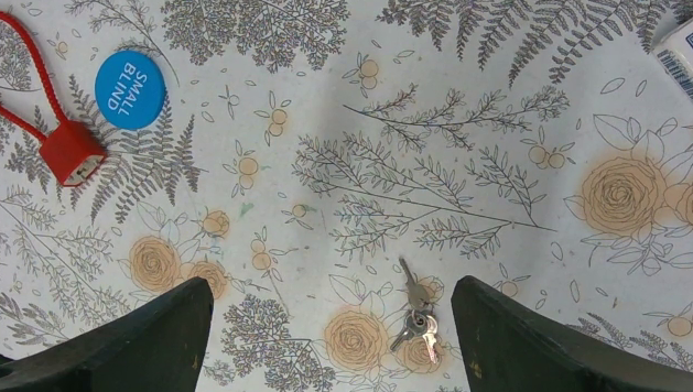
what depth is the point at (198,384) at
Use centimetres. The camera is 32 cm from the point at (198,384).
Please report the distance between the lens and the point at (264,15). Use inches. Roughly 11 in.
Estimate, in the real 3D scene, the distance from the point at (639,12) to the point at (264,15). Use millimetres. roughly 202 mm
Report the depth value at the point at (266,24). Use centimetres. Close to 29 cm.
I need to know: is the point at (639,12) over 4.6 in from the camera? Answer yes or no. yes
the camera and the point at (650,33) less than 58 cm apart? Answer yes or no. yes
